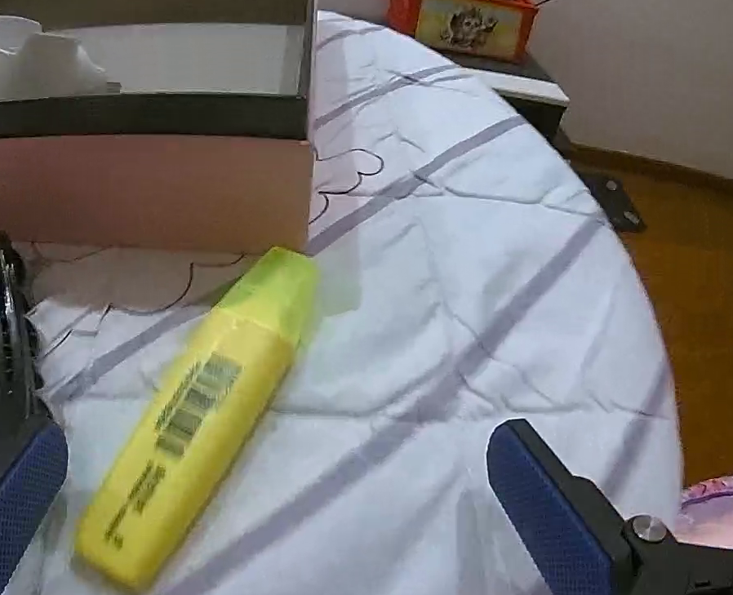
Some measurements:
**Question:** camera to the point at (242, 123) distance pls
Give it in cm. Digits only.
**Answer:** 13.1

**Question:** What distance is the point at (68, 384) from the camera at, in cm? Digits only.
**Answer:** 12.3

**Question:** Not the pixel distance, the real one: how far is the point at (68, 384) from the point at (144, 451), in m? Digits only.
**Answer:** 0.039

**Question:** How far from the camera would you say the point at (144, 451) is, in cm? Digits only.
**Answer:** 10.5

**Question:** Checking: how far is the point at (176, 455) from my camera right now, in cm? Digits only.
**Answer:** 10.5

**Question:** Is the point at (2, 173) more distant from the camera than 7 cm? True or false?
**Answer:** true

